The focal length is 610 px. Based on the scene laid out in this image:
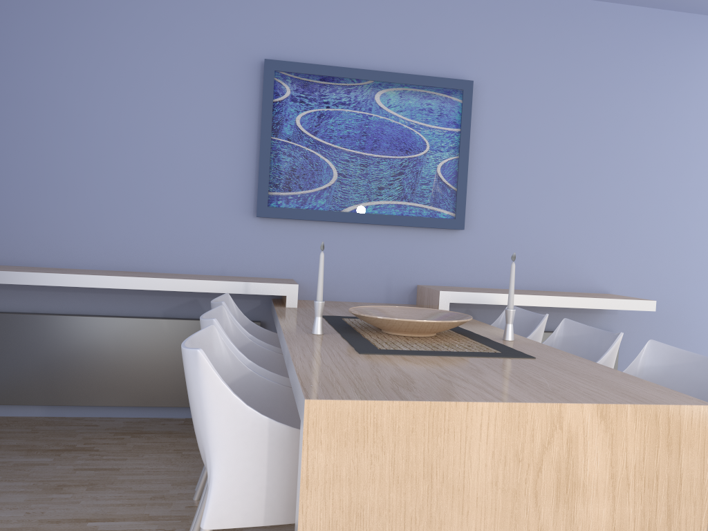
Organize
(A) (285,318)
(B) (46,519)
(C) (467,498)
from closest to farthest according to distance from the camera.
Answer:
(C) (467,498) → (B) (46,519) → (A) (285,318)

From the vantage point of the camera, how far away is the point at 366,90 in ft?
11.8

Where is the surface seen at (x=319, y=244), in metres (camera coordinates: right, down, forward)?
(-0.20, -0.13, 3.66)

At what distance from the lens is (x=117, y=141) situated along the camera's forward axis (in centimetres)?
346

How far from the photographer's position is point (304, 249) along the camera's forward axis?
3651 millimetres

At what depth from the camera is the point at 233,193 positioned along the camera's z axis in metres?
3.57

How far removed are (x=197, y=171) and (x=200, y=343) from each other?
6.44ft

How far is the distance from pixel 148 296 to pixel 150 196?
0.57 m

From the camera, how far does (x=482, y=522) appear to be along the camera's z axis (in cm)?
140

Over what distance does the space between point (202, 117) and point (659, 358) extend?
2.66 m

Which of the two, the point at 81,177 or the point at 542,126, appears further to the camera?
the point at 542,126

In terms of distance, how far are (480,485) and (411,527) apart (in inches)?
7.2

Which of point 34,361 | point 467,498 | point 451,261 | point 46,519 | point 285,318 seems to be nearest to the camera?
point 467,498

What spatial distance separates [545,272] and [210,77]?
2.36 metres

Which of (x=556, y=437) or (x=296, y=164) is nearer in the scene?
(x=556, y=437)

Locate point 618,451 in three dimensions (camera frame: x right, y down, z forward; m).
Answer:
(0.63, 0.44, 1.45)

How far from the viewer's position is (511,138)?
383cm

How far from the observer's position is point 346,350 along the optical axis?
1967 millimetres

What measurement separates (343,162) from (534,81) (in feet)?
4.36

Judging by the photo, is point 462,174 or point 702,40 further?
point 702,40

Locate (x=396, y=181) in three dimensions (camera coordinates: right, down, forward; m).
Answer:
(0.25, -0.50, 3.65)

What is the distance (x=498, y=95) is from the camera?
3807 mm

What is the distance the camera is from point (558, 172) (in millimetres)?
3892
